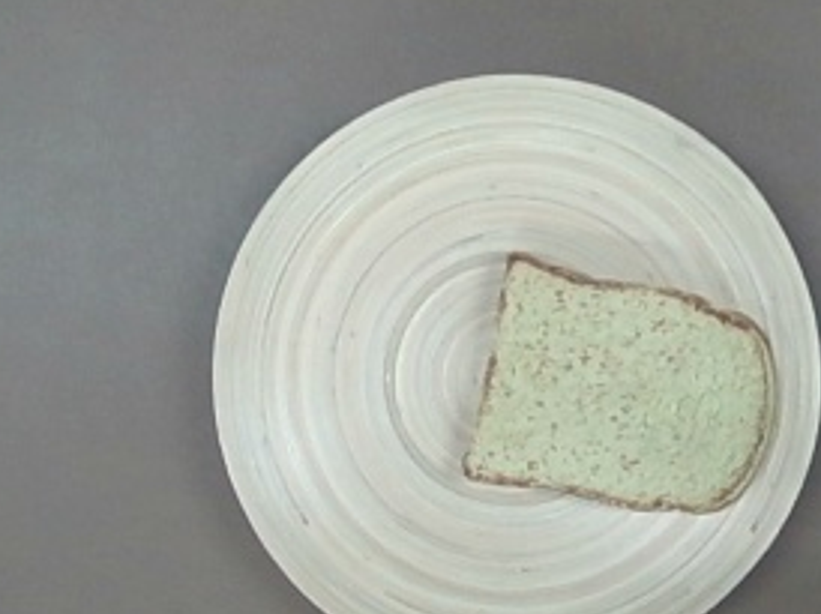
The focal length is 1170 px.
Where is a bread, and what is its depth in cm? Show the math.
Pixel: (630, 393)
Opposite edges: (488, 364), (772, 425)
Span in pixels = √((772 − 488)² + (425 − 364)²) = 290 px
Actual span ≈ 14.4 cm
Depth = focal length × actual span ÷ span in pixels = 1170 × 14.4 ÷ 290 = 58.1 cm
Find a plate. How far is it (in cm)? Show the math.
Pixel: (364, 289)
Opposite edges: (214, 377), (819, 377)
Span in pixels = 819 − 214 = 605 px
Actual span ≈ 30.3 cm
Depth = focal length × actual span ÷ span in pixels = 1170 × 30.3 ÷ 605 = 58.6 cm
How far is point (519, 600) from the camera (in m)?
0.60
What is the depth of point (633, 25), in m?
0.60
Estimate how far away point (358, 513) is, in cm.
60.7
